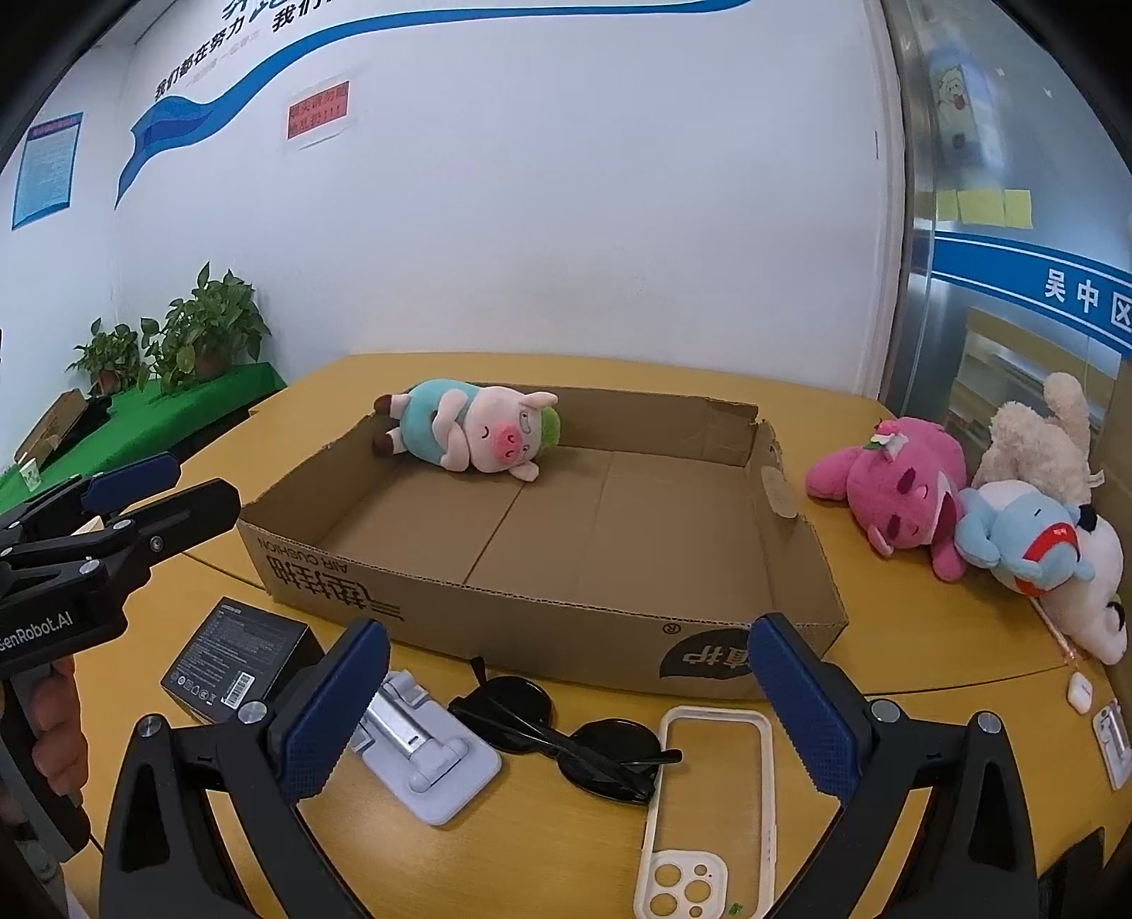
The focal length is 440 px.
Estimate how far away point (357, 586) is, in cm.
25.8
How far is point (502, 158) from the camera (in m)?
0.72
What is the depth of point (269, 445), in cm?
57.2
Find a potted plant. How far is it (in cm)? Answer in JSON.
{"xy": [221, 336], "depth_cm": 87.9}
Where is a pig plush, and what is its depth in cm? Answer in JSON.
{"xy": [458, 425], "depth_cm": 44.7}
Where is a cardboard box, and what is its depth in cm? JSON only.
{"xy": [627, 569], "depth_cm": 35.8}
